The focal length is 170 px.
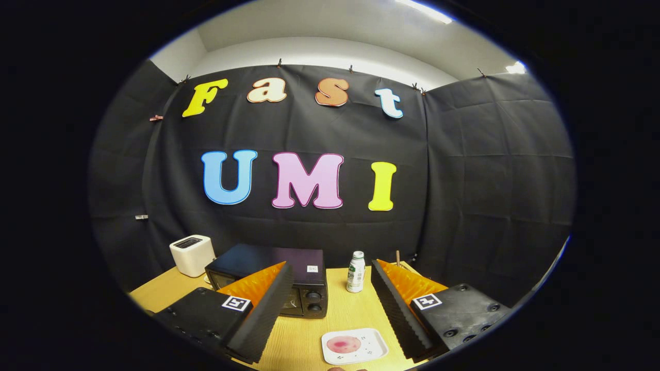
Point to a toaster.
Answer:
[192,255]

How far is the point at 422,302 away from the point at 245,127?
996 millimetres

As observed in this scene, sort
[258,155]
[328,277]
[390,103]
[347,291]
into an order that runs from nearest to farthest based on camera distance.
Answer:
[347,291], [328,277], [258,155], [390,103]

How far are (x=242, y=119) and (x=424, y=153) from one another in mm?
1157

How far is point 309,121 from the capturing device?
843 millimetres

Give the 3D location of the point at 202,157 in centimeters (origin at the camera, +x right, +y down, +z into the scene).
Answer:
(-72.1, -21.7, 70.5)

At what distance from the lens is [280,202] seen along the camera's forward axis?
2.673 ft

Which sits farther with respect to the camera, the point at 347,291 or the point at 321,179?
the point at 321,179

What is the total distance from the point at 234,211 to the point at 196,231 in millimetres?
309

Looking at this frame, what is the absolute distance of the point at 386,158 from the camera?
0.943 metres

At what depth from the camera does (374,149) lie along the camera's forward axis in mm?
927

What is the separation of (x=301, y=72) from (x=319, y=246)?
1.242 m

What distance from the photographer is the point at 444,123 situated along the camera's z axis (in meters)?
0.875

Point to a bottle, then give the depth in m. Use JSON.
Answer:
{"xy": [356, 272], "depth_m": 0.515}

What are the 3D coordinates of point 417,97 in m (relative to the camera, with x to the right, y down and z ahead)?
(0.657, -0.857, 1.012)

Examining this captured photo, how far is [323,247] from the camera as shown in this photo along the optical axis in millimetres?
863

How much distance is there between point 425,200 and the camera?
1015 millimetres

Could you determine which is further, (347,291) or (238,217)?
(238,217)

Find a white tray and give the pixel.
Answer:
(376, 353)

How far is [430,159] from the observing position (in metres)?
1.001
